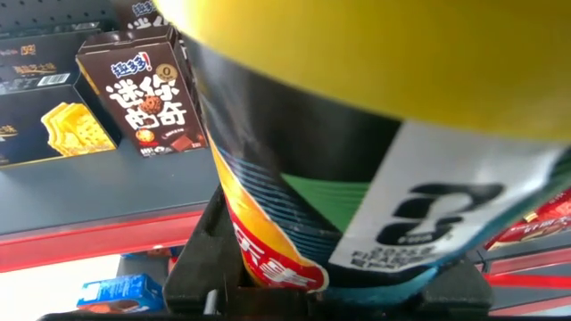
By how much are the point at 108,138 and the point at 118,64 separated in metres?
0.13

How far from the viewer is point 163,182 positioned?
0.36 meters

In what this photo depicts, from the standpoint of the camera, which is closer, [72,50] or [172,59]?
[172,59]

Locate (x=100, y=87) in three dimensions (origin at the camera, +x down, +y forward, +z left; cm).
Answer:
(-8.1, 30.0, 19.0)

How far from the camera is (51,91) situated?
0.32 metres

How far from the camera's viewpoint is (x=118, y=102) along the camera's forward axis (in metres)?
0.32

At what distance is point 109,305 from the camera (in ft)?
1.85

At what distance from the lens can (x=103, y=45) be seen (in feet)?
0.92

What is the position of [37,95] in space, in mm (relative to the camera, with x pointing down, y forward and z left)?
(-79, 321, 274)

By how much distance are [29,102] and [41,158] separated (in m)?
0.09

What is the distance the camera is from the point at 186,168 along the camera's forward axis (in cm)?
36.9

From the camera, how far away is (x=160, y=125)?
0.35 m

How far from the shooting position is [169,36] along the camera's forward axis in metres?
0.28

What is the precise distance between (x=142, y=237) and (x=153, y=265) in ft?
1.33

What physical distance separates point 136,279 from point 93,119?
0.38m

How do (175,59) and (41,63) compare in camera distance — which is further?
(41,63)

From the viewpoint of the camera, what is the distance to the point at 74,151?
384 mm

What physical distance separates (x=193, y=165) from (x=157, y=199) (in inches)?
2.34

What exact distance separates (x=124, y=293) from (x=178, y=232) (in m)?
0.35

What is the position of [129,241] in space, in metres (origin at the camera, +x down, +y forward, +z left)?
(0.085, 0.331, 0.175)
